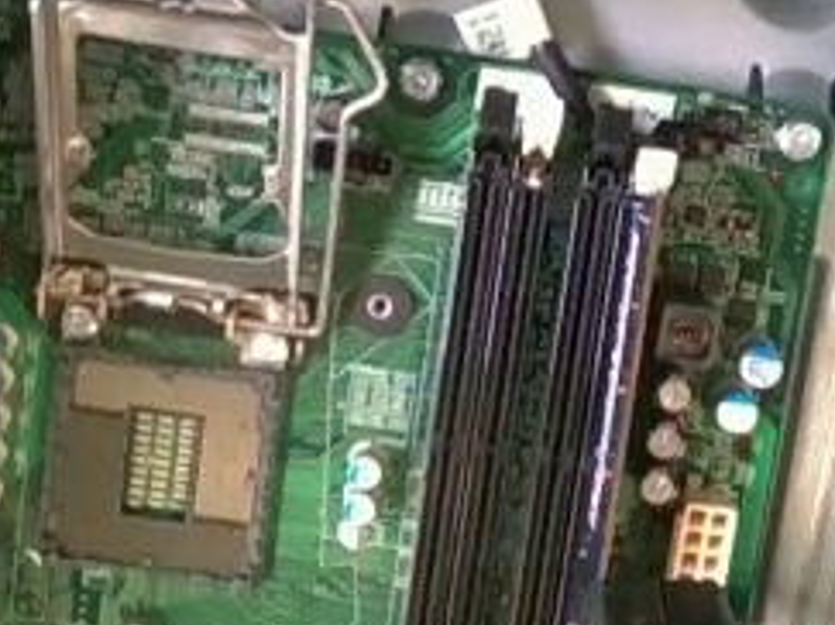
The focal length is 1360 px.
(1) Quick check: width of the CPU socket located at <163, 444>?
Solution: 4.3 cm wide.
